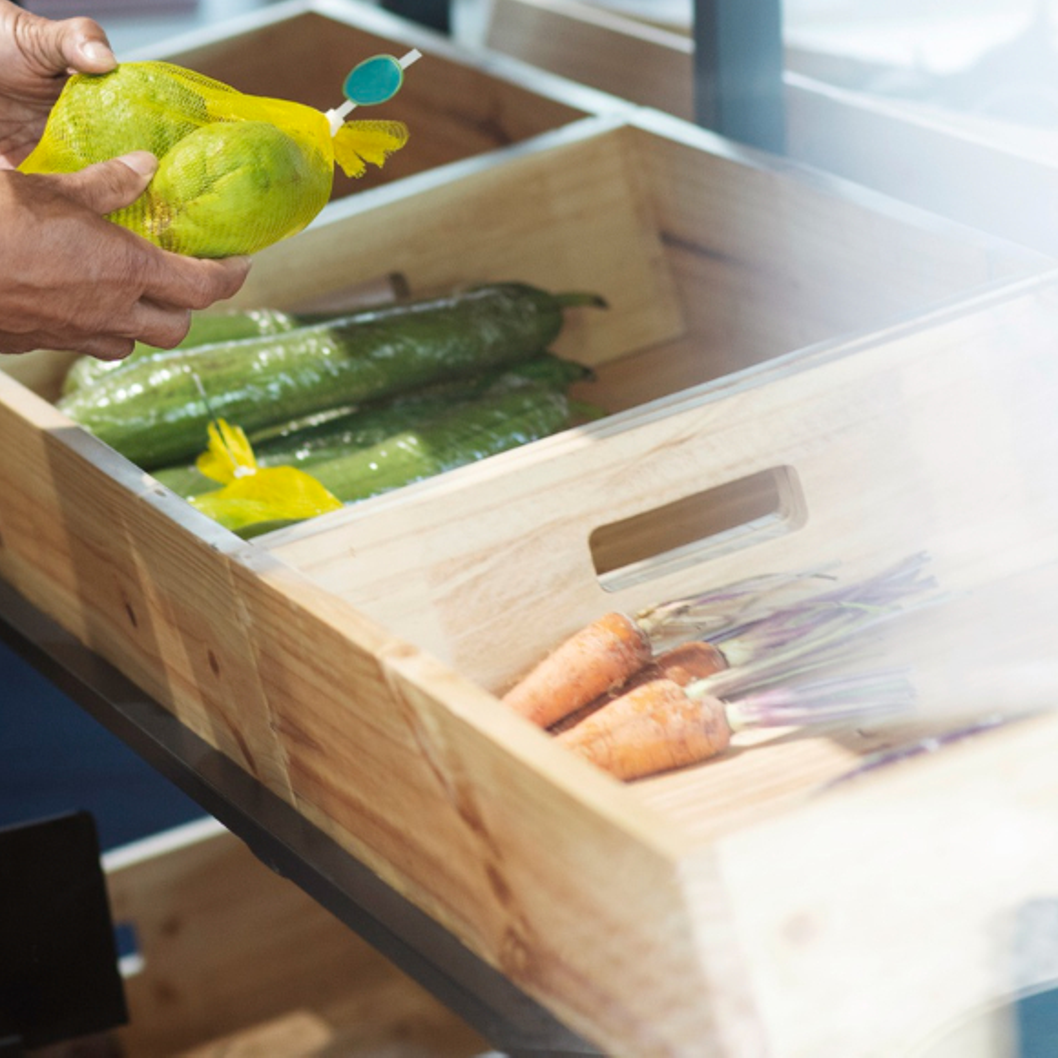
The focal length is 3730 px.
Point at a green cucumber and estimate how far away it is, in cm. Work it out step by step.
Pixel: (314, 367)
Opposite edges: (79, 422), (560, 312)
Apparent span = √((560 - 79)² + (422 - 312)²) = 493 px
Real span ≈ 27.8 cm
Distance = focal length × real span / apparent span = 3730 × 27.8 / 493 = 210.3 cm
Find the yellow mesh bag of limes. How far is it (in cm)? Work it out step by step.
Pixel: (217, 150)
Opposite edges: (35, 150), (398, 148)
Apparent span = √((398 - 35)² + (150 - 148)²) = 363 px
Real span ≈ 18.2 cm
Distance = focal length × real span / apparent span = 3730 × 18.2 / 363 = 187.0 cm
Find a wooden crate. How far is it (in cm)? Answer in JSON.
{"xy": [458, 225], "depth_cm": 223.1}
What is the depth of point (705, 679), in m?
1.81
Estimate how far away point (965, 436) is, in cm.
184.2
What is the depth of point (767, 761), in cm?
176.6
